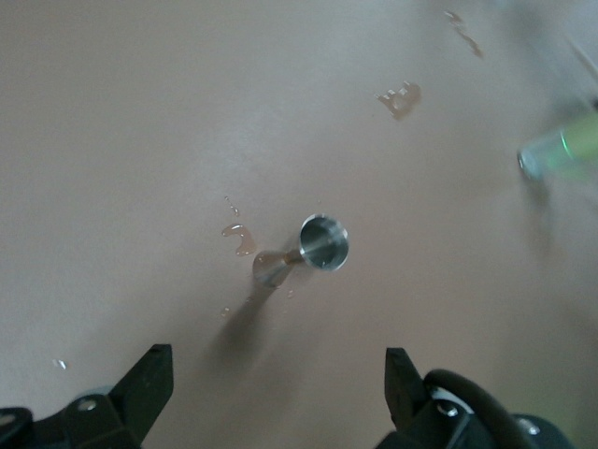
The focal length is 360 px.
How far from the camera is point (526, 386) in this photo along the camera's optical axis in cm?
53.6

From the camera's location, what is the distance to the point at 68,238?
1.043 ft

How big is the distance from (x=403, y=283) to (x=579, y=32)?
116.0 cm

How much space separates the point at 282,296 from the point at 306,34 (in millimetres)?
390

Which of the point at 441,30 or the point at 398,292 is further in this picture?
the point at 441,30

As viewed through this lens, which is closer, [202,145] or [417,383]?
[417,383]

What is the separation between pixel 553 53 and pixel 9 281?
1.241m

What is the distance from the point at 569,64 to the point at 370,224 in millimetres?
937

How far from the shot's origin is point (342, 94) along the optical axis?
0.535 meters

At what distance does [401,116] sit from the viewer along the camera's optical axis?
58.4 centimetres

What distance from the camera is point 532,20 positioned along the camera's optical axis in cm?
96.1

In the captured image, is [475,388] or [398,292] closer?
[475,388]

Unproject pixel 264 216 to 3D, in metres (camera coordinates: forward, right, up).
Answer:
(0.416, -0.042, 0.014)

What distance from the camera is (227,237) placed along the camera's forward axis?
387 millimetres

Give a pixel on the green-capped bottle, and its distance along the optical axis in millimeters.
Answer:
(561, 150), 655 millimeters

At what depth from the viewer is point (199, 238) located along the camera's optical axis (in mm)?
373

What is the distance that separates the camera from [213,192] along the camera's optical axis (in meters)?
0.395

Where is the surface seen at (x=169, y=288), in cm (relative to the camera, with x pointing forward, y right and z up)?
(34.5, -12.6, -5.7)
